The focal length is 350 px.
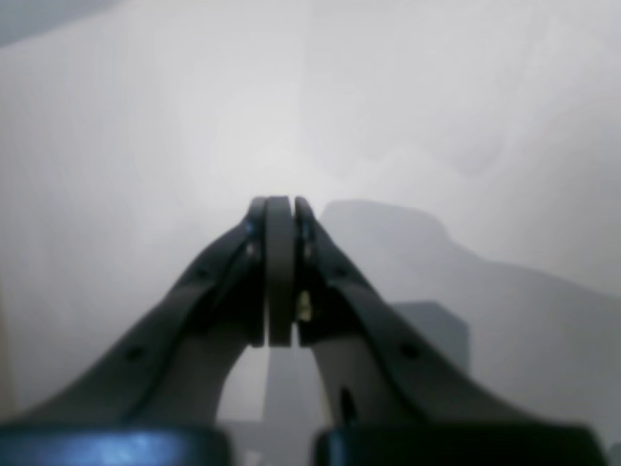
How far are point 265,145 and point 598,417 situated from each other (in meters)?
0.133

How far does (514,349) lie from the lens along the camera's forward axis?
111mm

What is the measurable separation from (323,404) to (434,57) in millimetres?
127

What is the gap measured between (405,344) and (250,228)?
5.2 centimetres

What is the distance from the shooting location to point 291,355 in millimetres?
140

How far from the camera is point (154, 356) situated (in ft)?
0.191

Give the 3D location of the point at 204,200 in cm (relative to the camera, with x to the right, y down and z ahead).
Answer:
(-4.6, -1.4, 14.8)

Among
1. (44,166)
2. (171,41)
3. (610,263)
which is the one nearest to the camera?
(610,263)

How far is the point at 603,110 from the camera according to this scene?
0.315 ft

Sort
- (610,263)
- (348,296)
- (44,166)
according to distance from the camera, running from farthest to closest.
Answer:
(44,166) → (610,263) → (348,296)

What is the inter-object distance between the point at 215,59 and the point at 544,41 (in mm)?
108

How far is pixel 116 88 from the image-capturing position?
158mm

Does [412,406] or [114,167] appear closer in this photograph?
[412,406]

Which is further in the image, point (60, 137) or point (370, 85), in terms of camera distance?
point (60, 137)

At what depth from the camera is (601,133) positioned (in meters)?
0.097

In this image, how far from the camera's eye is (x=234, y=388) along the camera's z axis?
0.155 m

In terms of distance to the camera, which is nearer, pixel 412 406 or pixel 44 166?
pixel 412 406

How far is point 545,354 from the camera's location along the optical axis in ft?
0.355

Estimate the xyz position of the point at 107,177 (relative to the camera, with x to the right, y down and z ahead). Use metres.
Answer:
(-0.102, -0.028, 0.168)

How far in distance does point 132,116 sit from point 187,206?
0.167ft

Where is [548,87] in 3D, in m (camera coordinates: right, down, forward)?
(0.063, -0.039, 0.100)

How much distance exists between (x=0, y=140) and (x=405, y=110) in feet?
0.772

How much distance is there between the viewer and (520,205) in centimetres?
10.6
